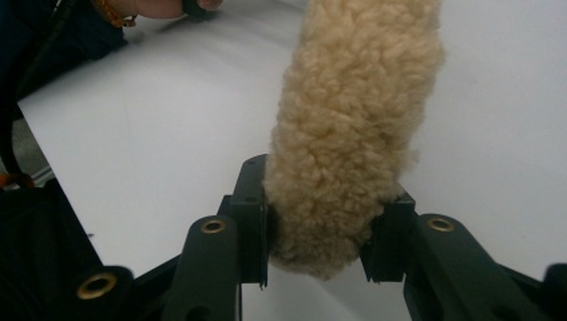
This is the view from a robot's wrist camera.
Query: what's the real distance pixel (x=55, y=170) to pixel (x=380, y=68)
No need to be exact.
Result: 234 mm
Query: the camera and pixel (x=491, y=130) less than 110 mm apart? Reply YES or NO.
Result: NO
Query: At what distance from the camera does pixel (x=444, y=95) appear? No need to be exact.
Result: 202 mm
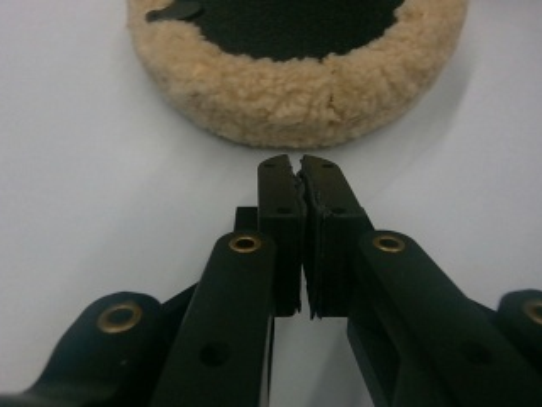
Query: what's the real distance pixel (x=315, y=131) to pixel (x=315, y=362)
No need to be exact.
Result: 72 mm
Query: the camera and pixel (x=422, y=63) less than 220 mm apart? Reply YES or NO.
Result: YES
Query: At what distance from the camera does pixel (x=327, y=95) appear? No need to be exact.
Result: 118 mm
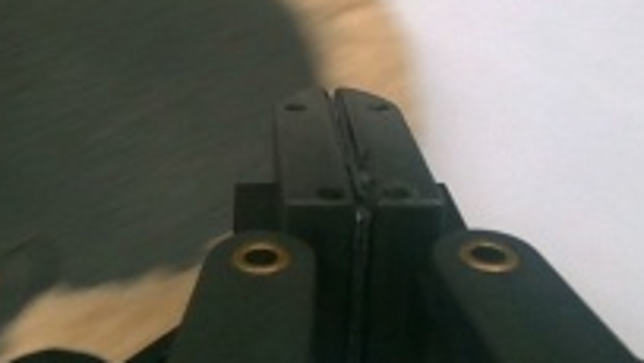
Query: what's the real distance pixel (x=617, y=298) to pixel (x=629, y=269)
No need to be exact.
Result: 8 mm
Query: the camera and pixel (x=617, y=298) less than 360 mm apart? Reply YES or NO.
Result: YES
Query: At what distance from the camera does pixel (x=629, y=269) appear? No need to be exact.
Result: 162 mm
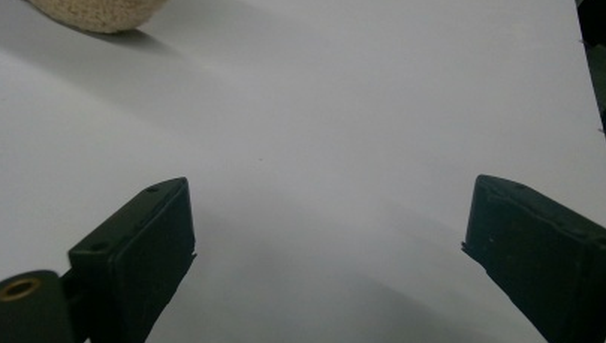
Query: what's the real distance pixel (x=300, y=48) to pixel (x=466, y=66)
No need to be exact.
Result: 119 mm
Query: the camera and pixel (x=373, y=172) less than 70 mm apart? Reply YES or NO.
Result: NO
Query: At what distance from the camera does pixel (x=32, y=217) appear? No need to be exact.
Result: 117 mm
